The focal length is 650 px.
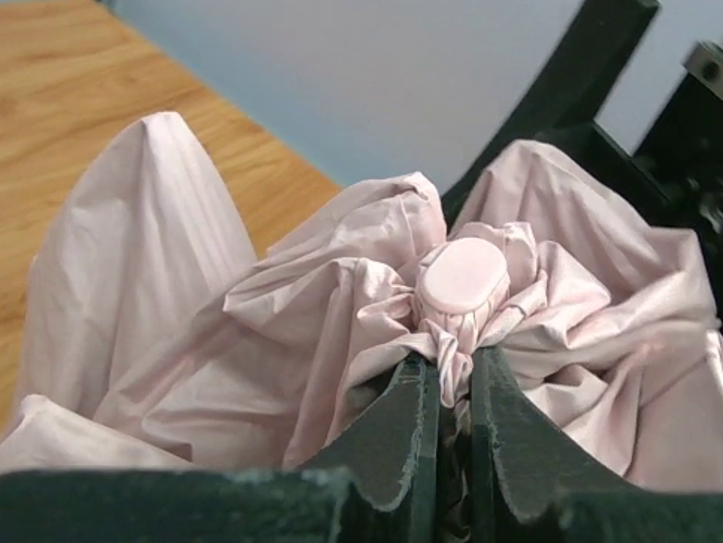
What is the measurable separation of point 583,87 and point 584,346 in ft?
0.334

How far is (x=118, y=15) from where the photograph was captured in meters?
0.947

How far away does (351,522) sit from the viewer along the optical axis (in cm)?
3.4

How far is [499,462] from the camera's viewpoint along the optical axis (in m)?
0.077

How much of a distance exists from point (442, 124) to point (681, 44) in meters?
0.291

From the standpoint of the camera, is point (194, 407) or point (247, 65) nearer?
point (194, 407)

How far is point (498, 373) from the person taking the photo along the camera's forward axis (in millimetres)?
116

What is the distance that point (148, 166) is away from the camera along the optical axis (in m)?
0.213

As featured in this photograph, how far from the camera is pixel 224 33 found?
0.882 m

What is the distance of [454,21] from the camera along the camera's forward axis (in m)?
0.735

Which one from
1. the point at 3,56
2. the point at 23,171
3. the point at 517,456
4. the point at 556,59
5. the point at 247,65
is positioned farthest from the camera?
the point at 247,65

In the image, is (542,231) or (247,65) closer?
(542,231)

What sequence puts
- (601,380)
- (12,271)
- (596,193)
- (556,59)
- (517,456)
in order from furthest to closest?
(12,271), (556,59), (596,193), (601,380), (517,456)

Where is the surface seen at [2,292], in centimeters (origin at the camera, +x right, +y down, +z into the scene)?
(-27.0, 1.6, 53.7)

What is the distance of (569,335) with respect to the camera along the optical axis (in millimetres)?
136

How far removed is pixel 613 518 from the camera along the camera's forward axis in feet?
0.101

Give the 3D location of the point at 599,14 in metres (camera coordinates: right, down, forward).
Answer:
(0.075, -0.081, 0.195)

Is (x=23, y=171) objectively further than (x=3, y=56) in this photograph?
No

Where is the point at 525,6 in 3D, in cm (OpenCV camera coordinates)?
(18.0, -29.1, 69.1)

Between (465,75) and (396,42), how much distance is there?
0.093 meters

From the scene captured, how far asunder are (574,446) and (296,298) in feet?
0.259

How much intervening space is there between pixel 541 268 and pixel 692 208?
0.100m

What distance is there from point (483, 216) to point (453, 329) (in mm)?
53
